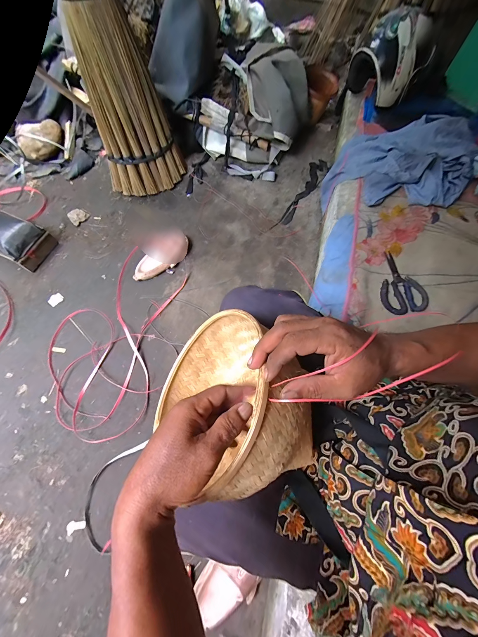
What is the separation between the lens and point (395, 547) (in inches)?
8.47

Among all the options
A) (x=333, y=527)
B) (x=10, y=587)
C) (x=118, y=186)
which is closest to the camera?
(x=333, y=527)

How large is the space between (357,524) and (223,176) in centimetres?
124.1

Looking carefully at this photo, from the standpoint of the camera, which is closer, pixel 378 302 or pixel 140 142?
pixel 378 302

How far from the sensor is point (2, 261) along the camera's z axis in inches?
39.58

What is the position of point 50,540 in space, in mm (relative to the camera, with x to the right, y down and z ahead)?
(-538, 632, 696)

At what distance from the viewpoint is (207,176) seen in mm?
1128

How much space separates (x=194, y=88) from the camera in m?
0.955

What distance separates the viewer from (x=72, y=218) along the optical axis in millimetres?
1085

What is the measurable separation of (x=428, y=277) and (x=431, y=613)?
74.5 centimetres

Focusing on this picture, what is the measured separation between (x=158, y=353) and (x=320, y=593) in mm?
731

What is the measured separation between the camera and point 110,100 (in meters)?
0.818

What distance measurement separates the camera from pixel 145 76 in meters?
0.808

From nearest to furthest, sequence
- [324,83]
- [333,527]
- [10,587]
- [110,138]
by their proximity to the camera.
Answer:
1. [333,527]
2. [10,587]
3. [110,138]
4. [324,83]

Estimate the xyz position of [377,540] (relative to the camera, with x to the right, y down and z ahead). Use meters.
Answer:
(0.131, 0.210, 0.231)

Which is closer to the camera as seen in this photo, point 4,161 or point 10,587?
point 10,587

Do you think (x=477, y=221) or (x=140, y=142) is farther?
(x=140, y=142)

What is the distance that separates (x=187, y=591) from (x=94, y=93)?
48.10 inches

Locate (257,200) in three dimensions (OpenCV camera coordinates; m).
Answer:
(0.086, -0.540, 1.116)

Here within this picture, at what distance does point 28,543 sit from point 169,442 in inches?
35.45

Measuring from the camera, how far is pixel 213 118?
1001 millimetres

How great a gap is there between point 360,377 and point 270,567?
33.5 centimetres

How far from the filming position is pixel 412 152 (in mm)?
805
